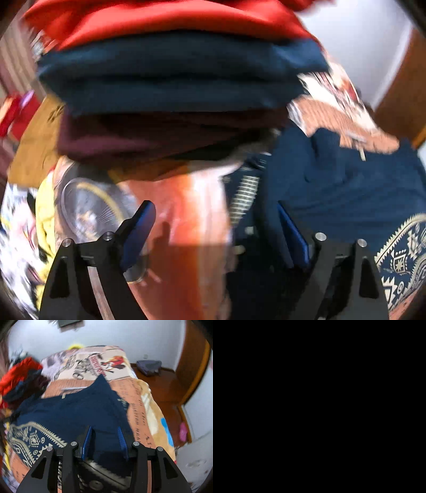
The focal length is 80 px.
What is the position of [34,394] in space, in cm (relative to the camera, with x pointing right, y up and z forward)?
(-30.7, 6.2, 25.8)

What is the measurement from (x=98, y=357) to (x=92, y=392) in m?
0.45

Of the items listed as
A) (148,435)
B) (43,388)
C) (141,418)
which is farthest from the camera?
(43,388)

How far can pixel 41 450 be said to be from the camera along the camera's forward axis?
98mm

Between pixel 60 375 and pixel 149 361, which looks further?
pixel 149 361

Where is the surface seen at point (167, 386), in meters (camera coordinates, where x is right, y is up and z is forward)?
(1.080, 0.366, 1.043)

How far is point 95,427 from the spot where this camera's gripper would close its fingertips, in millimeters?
16

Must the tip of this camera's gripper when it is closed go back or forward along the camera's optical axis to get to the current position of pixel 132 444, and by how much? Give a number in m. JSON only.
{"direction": "back", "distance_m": 0.056}

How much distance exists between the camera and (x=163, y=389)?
3.323 ft

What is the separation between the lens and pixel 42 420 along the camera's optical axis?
0.14 meters

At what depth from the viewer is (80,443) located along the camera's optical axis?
0.07 meters

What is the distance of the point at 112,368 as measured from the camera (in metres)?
0.45

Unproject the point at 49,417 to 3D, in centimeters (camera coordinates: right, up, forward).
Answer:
(-11.6, -1.9, 14.7)

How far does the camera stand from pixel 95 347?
1.759 ft

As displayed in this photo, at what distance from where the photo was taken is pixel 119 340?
97.9 centimetres

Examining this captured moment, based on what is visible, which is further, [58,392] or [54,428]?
[58,392]

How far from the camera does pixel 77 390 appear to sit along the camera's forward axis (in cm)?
31.2

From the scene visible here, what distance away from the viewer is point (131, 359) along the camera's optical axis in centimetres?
128.0

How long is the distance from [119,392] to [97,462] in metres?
0.20

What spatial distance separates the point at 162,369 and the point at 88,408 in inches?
78.54

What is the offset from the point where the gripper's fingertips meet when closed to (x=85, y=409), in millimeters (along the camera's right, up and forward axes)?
(-37, 35, 31)

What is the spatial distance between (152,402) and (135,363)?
57.14 inches

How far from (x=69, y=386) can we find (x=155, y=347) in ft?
5.46

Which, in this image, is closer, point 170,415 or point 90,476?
point 90,476

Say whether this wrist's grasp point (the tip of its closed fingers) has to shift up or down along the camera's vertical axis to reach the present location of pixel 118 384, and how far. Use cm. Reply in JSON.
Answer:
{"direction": "up", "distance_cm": 12.2}

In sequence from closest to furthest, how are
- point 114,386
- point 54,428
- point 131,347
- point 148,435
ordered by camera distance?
point 54,428 → point 148,435 → point 114,386 → point 131,347

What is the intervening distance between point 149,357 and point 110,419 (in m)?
1.70
